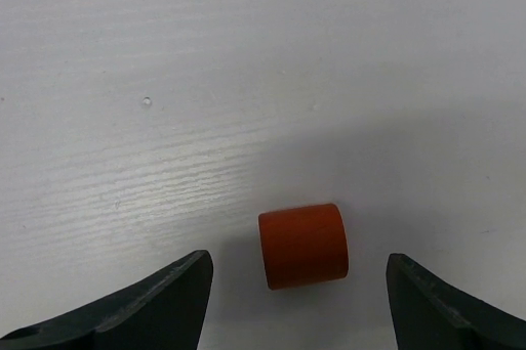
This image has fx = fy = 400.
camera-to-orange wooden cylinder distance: 13.9 cm
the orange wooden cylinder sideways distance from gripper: 0.2 cm to the right
